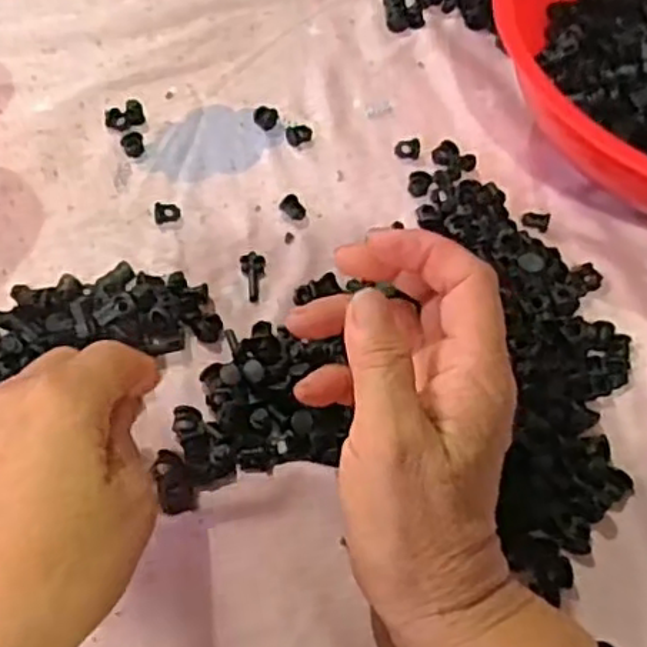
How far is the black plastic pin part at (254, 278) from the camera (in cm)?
41.1
